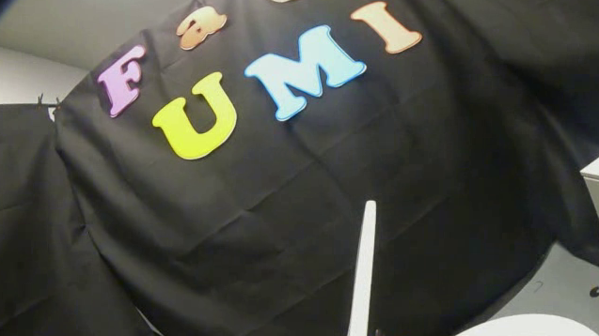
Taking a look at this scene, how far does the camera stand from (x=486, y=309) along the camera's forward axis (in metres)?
0.905

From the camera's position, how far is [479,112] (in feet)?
3.241

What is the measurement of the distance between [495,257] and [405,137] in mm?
622

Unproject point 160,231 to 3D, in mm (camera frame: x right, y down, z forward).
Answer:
(-526, 234, 1035)

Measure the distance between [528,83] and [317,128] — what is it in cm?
76.6

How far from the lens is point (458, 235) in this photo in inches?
37.23

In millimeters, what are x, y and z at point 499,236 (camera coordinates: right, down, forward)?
(731, 281, 933)

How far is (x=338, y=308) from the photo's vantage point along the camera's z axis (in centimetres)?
95.8

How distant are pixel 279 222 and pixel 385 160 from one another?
422 millimetres

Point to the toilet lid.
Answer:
[362,277]

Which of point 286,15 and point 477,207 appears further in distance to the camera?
point 286,15

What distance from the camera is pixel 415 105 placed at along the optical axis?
1.021m

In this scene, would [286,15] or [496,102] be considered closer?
[496,102]

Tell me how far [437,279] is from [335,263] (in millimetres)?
377

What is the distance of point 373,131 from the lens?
3.338ft

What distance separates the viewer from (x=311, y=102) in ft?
3.459

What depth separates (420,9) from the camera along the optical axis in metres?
1.027
